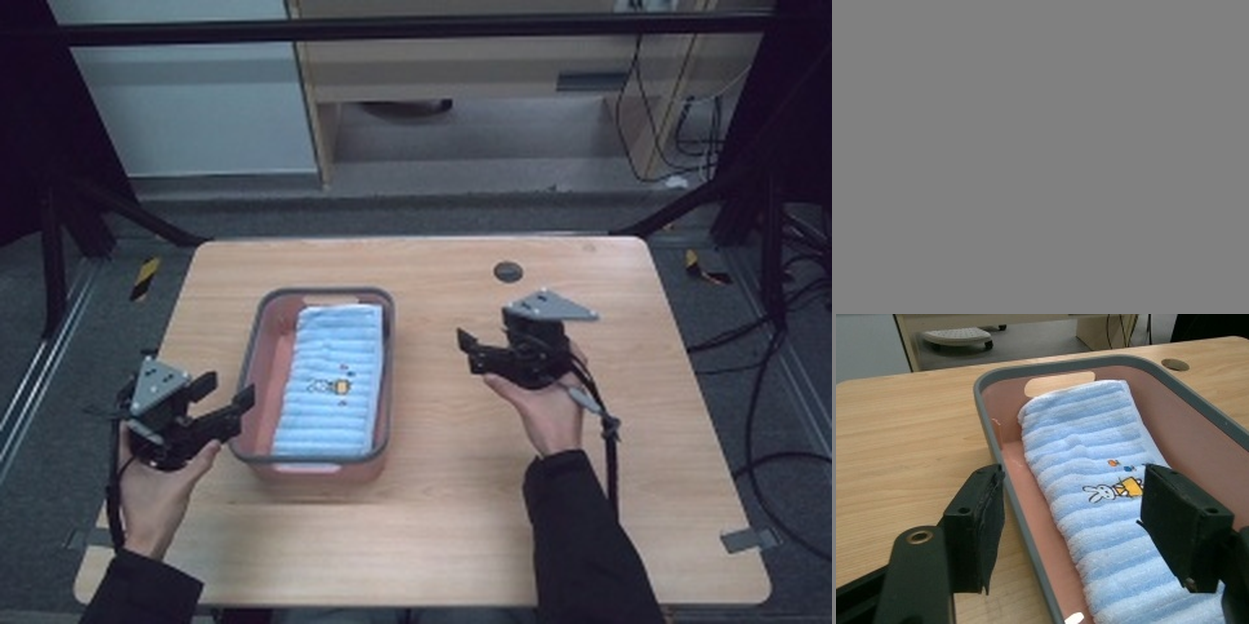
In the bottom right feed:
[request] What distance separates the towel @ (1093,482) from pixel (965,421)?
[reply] Looks like 187 millimetres.
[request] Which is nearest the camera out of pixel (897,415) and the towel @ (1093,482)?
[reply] That's the towel @ (1093,482).
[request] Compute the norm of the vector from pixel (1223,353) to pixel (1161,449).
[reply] I get 391 millimetres.
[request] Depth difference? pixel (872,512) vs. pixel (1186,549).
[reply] About 181 millimetres further away.
